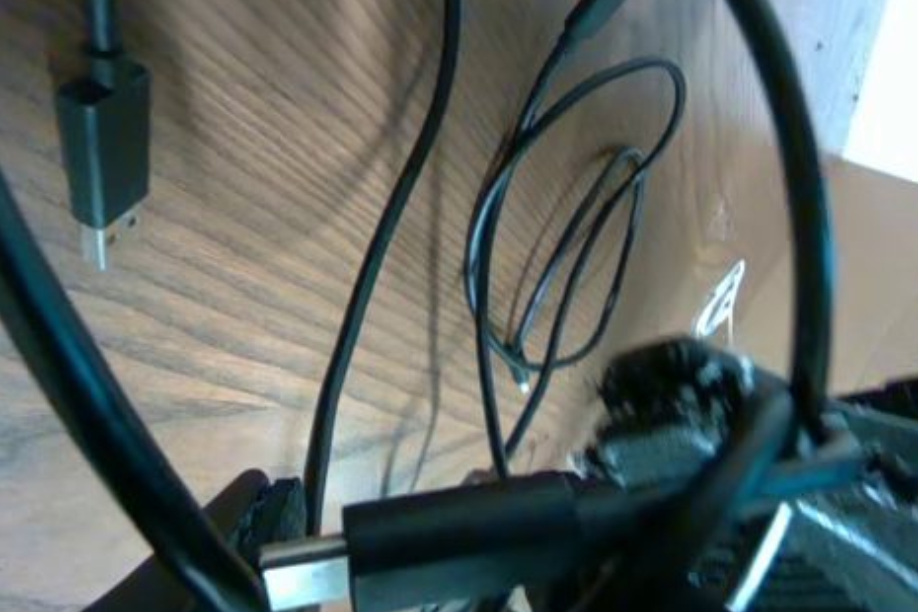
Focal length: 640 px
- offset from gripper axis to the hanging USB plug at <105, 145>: 5.5 centimetres to the left, 4.3 centimetres up
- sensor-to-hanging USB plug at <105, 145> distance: 11.6 centimetres
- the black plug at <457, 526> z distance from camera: 7.8 centimetres
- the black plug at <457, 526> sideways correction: 0.7 centimetres to the right
